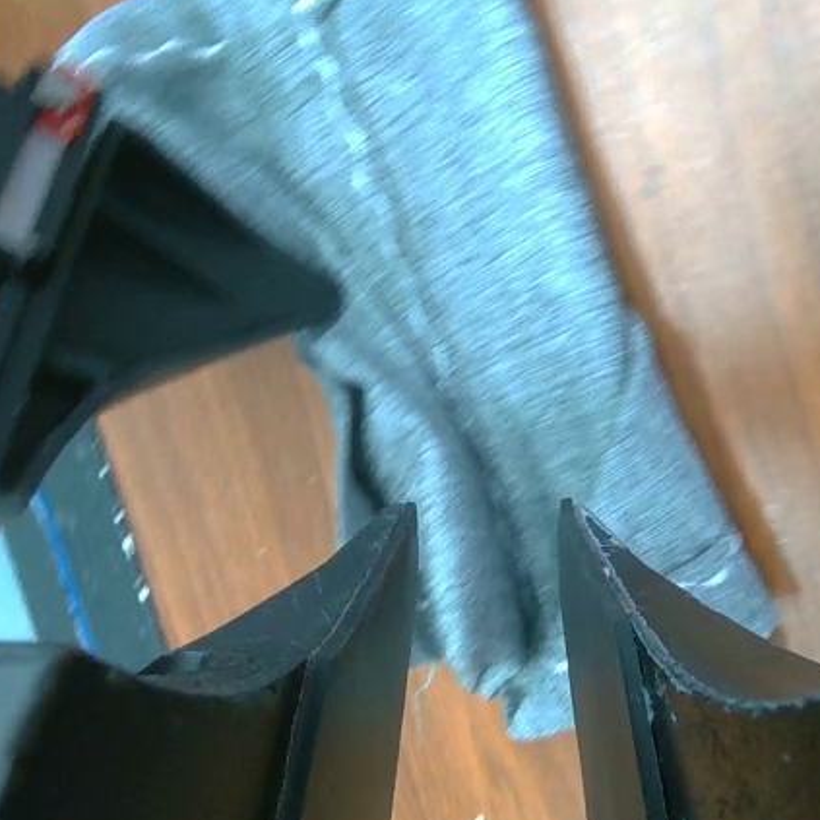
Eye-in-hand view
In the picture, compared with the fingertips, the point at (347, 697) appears lower.
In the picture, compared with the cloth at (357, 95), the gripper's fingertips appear lower.
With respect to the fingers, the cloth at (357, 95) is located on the left.
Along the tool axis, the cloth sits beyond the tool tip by 14 cm.
